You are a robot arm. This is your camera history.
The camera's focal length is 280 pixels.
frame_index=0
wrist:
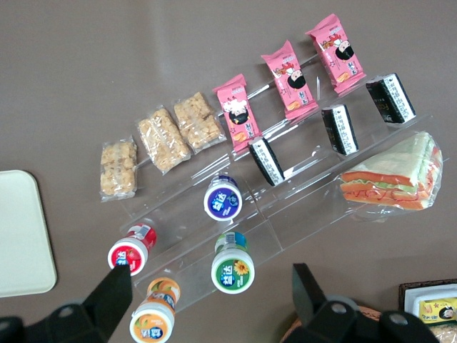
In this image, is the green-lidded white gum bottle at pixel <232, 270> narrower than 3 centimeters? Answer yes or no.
No

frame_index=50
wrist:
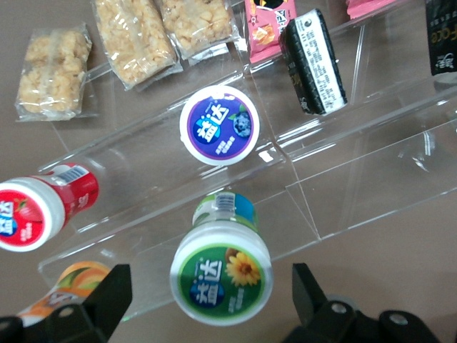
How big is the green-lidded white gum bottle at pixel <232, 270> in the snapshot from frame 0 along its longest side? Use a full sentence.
The object referred to as the green-lidded white gum bottle at pixel <232, 270> in the snapshot from frame 0 is roughly 8.9 centimeters long.

